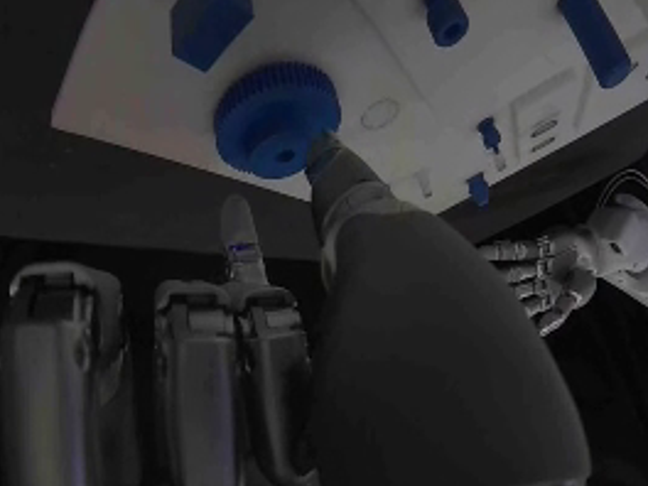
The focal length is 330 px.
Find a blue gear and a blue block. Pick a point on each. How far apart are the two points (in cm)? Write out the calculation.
Blue gear: pixel (268, 121), depth ≈ 13.2 cm
Blue block: pixel (214, 6), depth ≈ 7.0 cm
Gap across the image ≈ 0.6 cm
Depth gap = 13.2 − 7.0 = 6.2 cm
Distance = √(gap across the image² + depth gap²) = √(0.6² + 6.2²) = 6.2 cm
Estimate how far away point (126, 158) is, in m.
0.152
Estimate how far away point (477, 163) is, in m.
0.289
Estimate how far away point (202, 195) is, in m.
0.209
